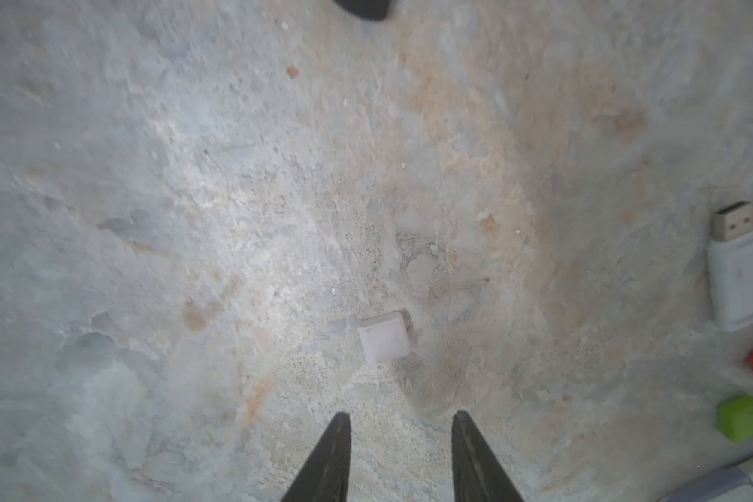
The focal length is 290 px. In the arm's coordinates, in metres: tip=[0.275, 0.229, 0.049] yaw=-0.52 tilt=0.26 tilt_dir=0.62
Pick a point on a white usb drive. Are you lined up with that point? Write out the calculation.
White usb drive: pixel (734, 273)
Spot straight below the gripper: (392, 358)
Gap right in the image ≈ 0.157 m
Gap up in the image ≈ 0.037 m
Image right, in the arm's axes = (cos(yaw), sin(yaw)) = (cos(-0.52), sin(-0.52)) = (0.868, -0.497)
Image up, in the arm's axes = (-sin(yaw), cos(yaw)) = (0.497, 0.868)
Move = gap right × image right + gap up × image up = 0.157 × (0.868, -0.497) + 0.037 × (0.497, 0.868) = (0.155, -0.046) m
New position = tip + move = (0.275, 0.229) + (0.155, -0.046) = (0.430, 0.183) m
Length of the move = √(0.155² + (-0.046)²) = 0.162 m
Lined up (within 0.02 m)? 0.162 ≥ 0.02, so no
